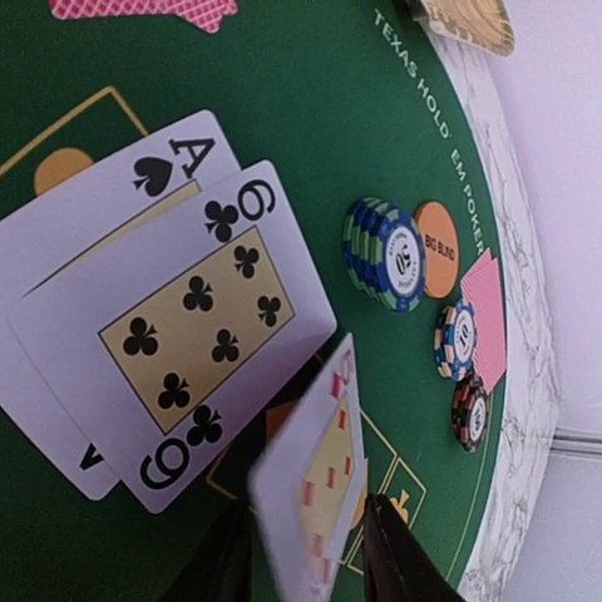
From the camera's view, which way, right or left, would the gripper need to slide to meet the orange disc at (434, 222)? Right.
If a horizontal line swept up the image from its bottom edge, which would it touch first, the orange disc or the card at (172, 332)? The card.
Hit the orange disc from its right side, as seen in the image: would it move toward the picture's middle? Yes.
Which of the orange disc or the card at (172, 332) sits with a smaller gap to the image's upper border? The orange disc.
For an observer way out past the orange disc and the card at (172, 332), facing the camera, which would be the foreground object, the card at (172, 332) or the orange disc? The orange disc.
To get the orange disc sharp after focusing on the card at (172, 332), would the focus have to move closer in? No.
